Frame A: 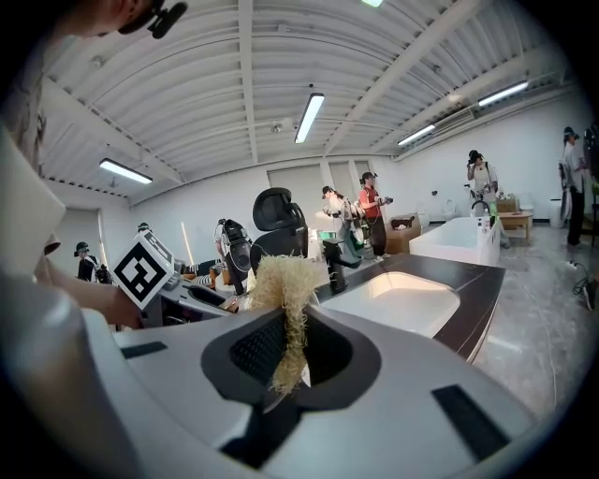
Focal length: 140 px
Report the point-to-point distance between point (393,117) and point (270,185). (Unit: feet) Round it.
11
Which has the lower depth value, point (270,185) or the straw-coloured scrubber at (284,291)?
straw-coloured scrubber at (284,291)
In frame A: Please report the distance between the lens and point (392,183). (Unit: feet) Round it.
13
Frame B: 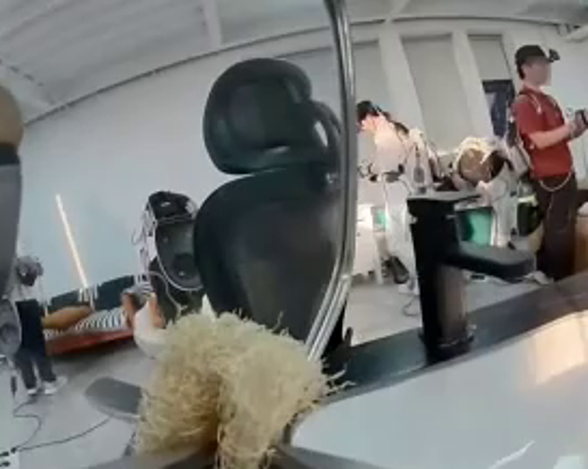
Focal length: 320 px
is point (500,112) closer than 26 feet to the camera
yes
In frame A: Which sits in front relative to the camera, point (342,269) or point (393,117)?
point (342,269)
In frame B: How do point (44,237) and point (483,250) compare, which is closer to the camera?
point (483,250)
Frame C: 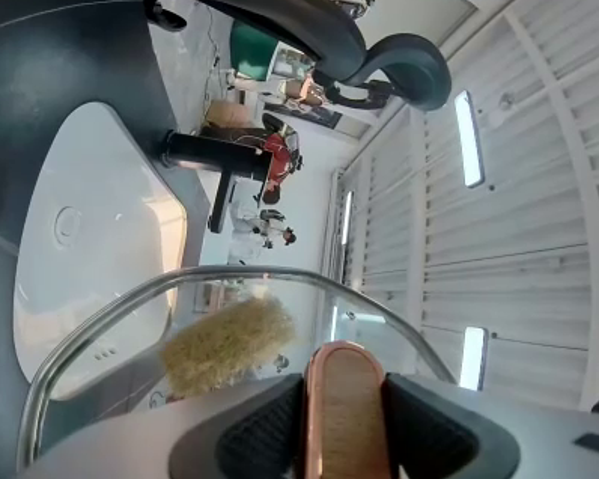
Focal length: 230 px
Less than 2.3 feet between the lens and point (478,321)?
no
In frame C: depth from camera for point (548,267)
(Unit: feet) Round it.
3
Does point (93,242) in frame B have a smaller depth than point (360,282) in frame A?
no
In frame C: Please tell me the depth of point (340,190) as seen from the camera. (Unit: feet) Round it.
17
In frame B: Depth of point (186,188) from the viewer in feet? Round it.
11
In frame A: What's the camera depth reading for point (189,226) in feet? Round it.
10
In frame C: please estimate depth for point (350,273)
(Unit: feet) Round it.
14
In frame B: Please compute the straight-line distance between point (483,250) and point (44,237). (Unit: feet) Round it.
14
